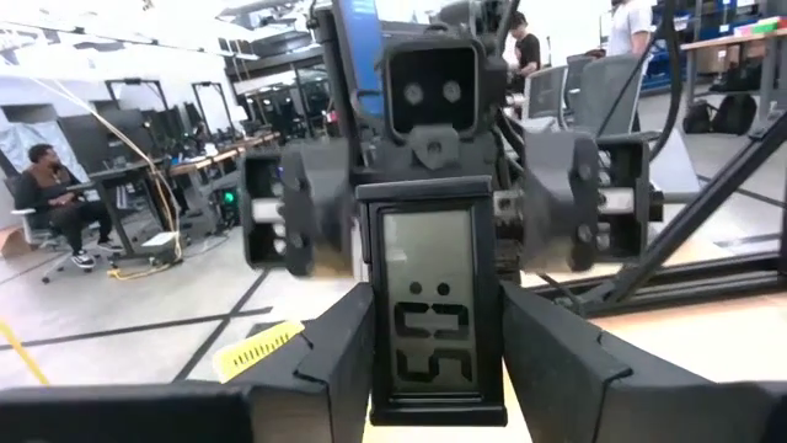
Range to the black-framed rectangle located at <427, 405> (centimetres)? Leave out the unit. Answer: 9
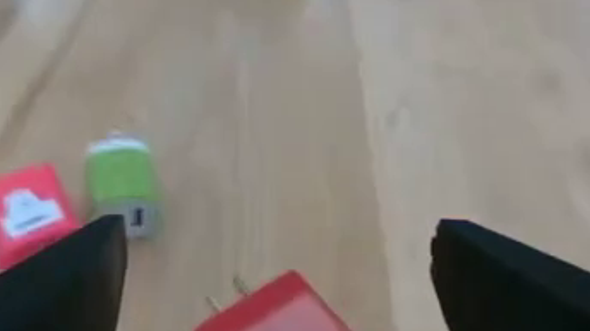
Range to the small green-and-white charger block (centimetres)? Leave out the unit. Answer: 23
